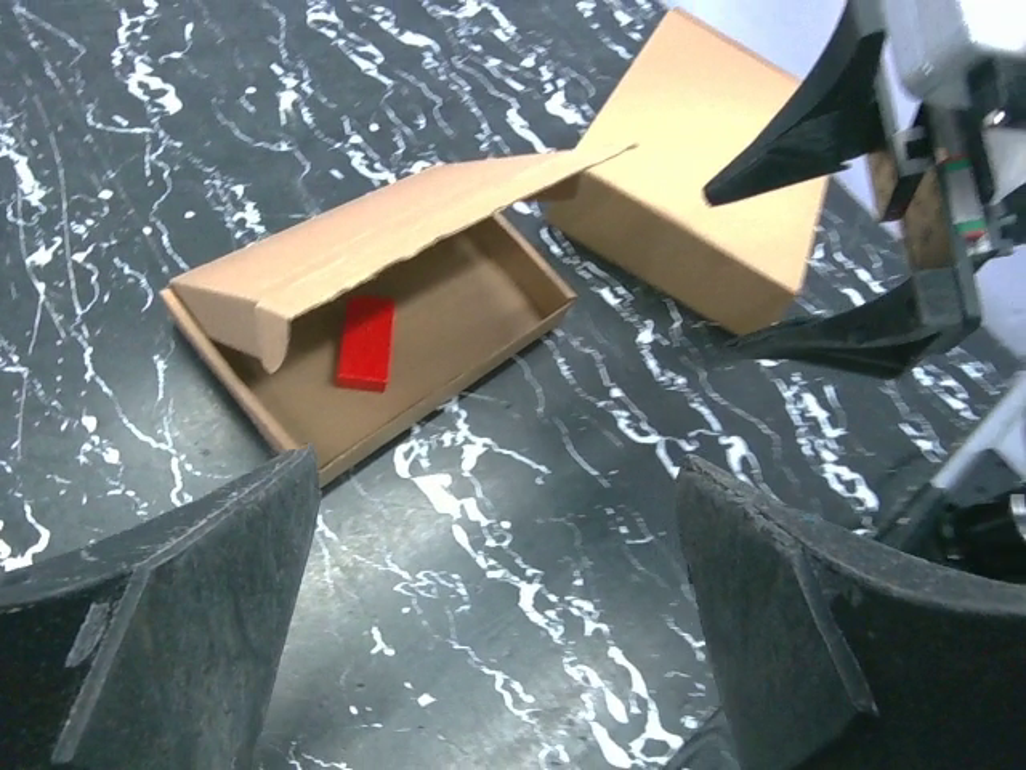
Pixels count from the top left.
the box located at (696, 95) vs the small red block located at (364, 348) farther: box
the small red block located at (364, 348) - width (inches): 1.2
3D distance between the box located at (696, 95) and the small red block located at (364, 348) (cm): 34.6
